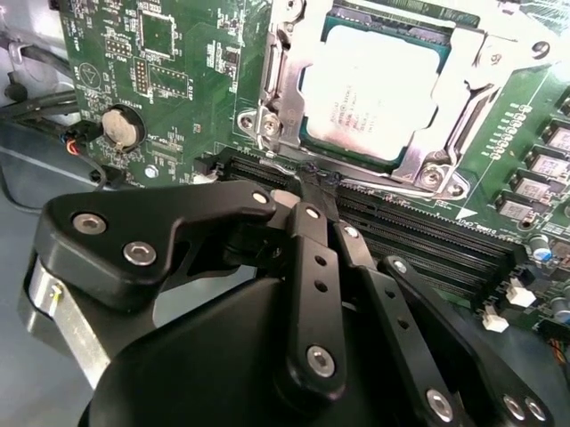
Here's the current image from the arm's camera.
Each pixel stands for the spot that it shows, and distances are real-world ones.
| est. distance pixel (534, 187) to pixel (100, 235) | 14cm |
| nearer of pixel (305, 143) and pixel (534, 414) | pixel (534, 414) |
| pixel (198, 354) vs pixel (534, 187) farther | pixel (534, 187) |
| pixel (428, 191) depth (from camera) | 15cm |
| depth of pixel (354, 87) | 13cm |
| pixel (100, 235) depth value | 7cm |
